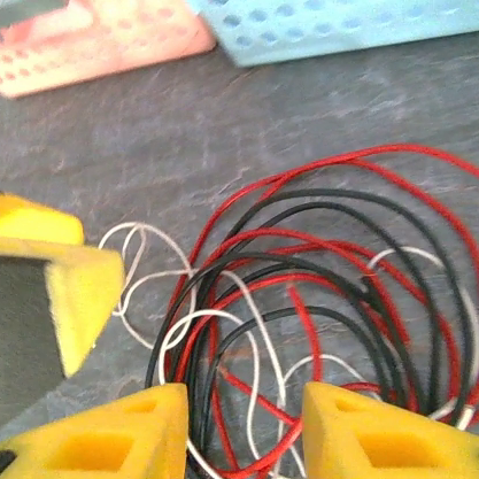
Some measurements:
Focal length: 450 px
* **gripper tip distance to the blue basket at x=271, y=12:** 19 cm
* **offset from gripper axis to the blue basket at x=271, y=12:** right: 1 cm, up: 8 cm
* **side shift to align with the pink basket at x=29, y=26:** left: 13 cm
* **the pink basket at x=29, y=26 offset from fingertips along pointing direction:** 23 cm
